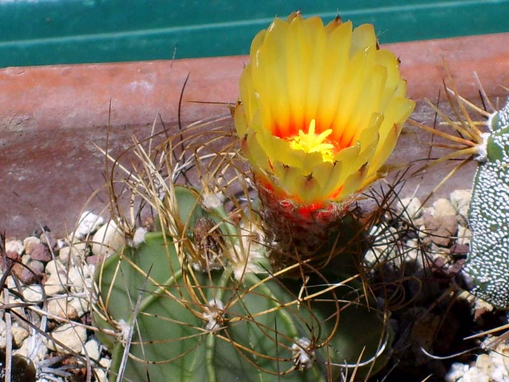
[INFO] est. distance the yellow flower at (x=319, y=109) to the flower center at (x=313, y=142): 11 millimetres
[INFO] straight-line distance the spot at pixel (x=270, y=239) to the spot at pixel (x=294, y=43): 68 millimetres
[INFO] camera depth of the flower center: 289 millimetres
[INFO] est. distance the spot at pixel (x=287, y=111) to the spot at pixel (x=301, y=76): 13 millimetres
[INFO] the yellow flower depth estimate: 293 millimetres
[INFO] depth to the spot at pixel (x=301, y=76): 286 millimetres
